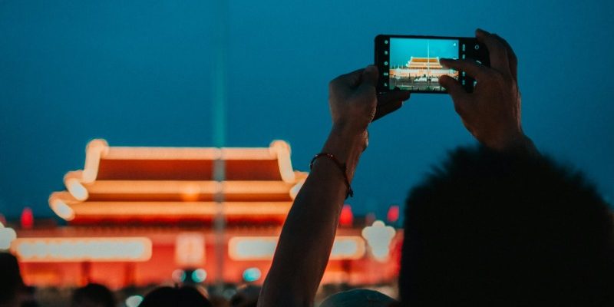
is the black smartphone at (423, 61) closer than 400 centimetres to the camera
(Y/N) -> Y
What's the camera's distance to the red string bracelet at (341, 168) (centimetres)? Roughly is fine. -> 151 centimetres
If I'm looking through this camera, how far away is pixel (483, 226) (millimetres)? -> 1413 millimetres
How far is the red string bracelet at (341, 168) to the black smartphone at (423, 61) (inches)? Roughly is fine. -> 8 inches
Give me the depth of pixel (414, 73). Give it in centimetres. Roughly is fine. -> 161 centimetres
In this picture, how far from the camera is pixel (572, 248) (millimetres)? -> 1412 millimetres
